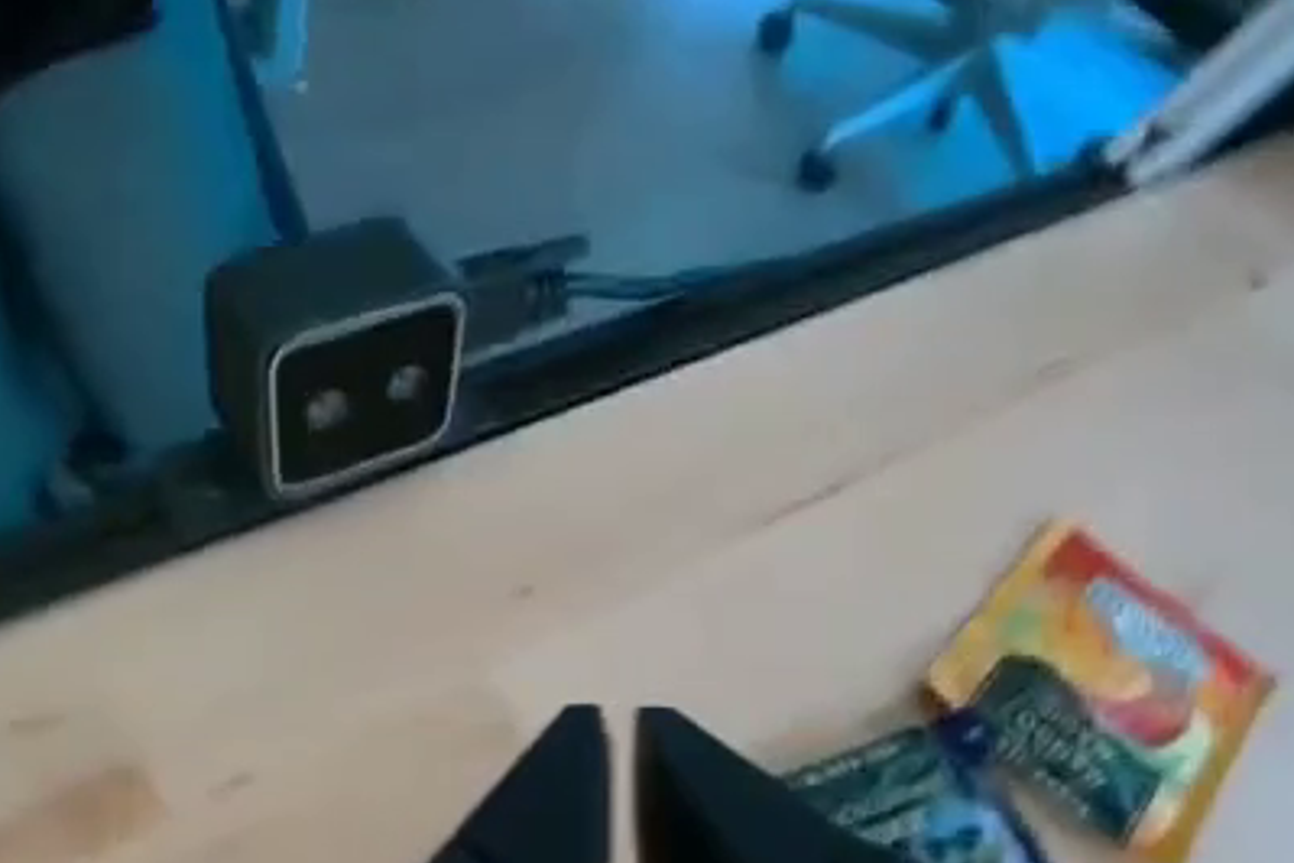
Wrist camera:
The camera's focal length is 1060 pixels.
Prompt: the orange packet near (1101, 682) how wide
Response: I'd say 6.7 centimetres.

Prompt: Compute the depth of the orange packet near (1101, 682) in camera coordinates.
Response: Close to 24.9 centimetres.

